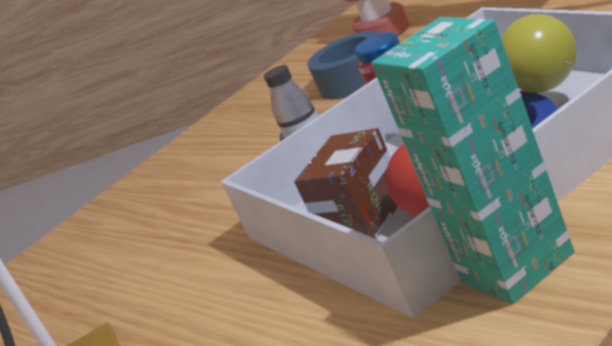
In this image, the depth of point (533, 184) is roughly 753 millimeters.
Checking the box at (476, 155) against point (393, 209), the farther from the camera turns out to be point (393, 209).
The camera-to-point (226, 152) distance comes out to 1310 millimeters.
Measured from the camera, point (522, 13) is 1107 millimeters away.
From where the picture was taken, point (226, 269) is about 1014 millimeters away.
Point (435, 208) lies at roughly 780 millimeters from the camera.
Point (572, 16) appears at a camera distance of 1041 millimeters.
